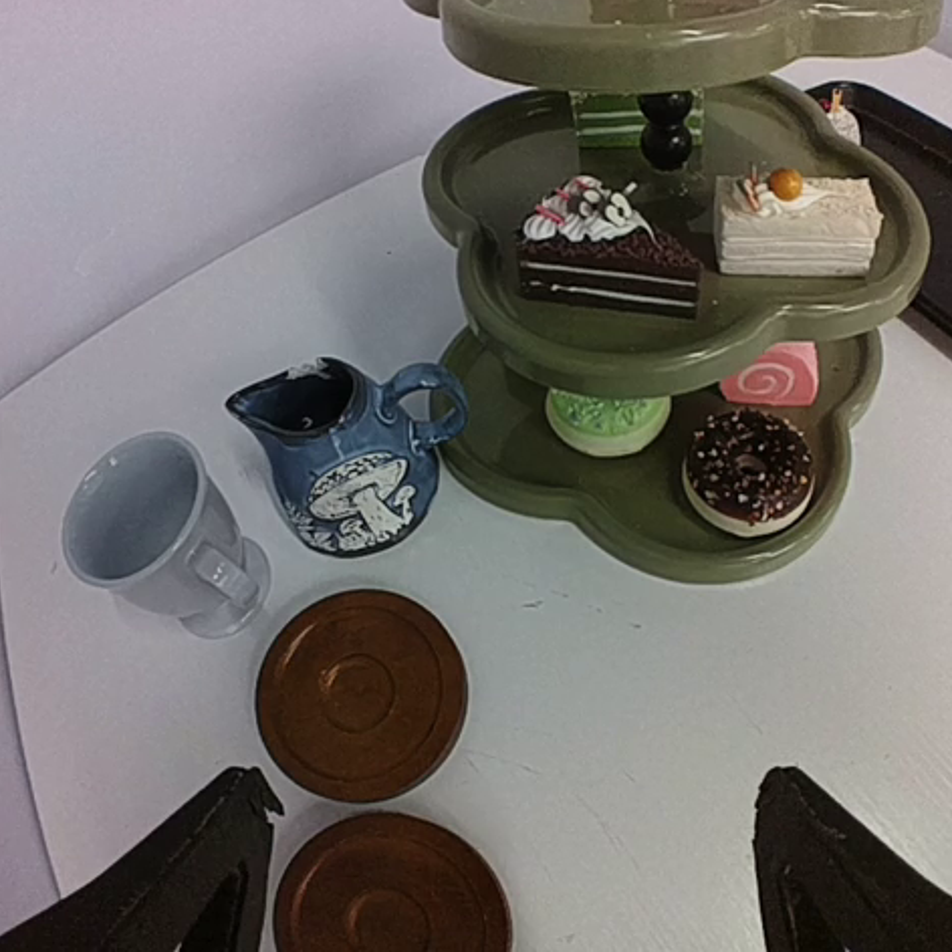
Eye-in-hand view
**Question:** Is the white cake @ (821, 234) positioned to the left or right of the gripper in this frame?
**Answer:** right

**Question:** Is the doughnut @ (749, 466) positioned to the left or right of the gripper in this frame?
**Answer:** right

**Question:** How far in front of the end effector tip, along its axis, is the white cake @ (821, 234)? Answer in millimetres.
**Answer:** 190 mm

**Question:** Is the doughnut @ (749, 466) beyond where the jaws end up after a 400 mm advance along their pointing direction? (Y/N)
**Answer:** N

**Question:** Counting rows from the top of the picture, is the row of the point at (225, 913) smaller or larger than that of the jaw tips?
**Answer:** larger

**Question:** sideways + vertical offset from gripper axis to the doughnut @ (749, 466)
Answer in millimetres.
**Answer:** right: 115 mm, then down: 58 mm

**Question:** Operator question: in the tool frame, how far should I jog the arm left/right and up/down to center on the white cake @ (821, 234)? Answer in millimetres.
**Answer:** right: 116 mm, then up: 63 mm

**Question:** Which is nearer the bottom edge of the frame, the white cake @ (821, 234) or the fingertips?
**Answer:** the fingertips

